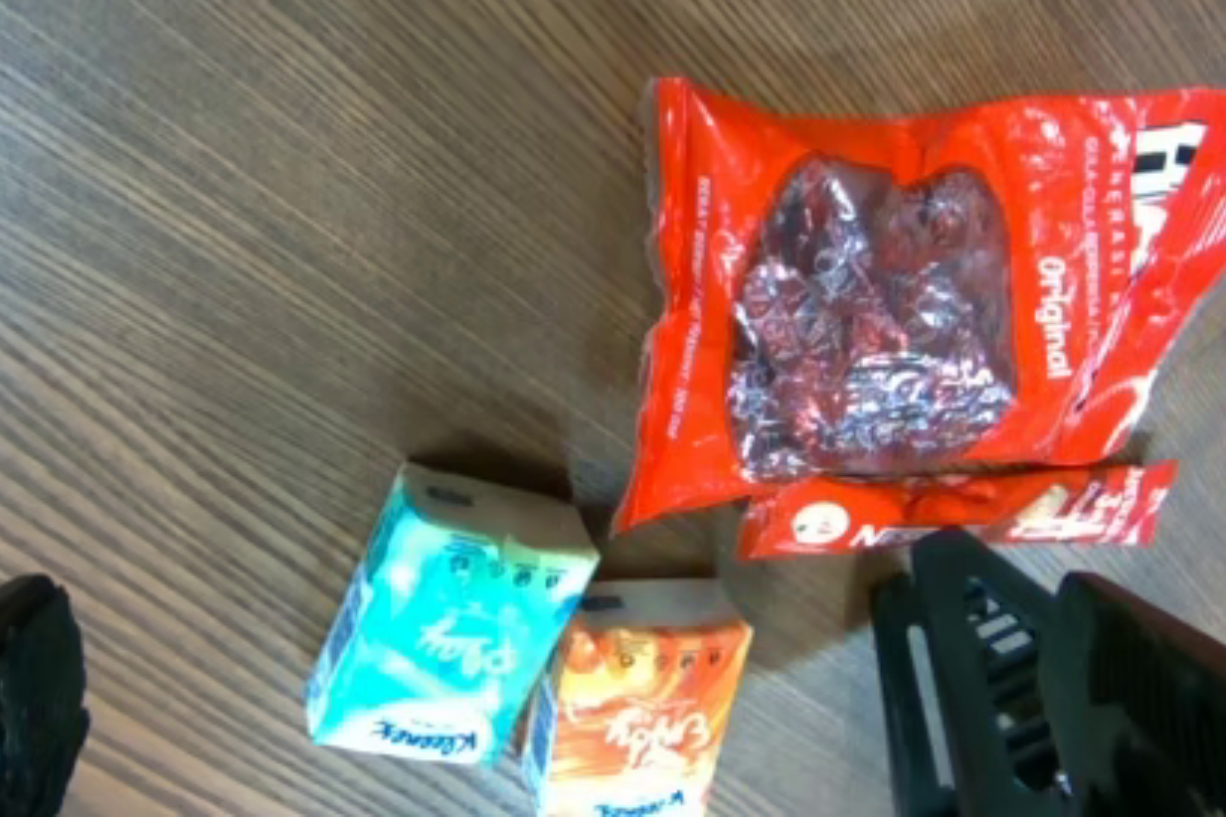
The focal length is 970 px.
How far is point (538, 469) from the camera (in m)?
0.26
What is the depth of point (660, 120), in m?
0.20
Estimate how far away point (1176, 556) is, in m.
0.34
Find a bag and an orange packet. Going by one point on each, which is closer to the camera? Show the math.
Bag: pixel (938, 275), depth: about 21.9 cm
Orange packet: pixel (633, 699), depth: about 26.0 cm
Depths: 21.9 < 26.0
Closer to the camera: bag
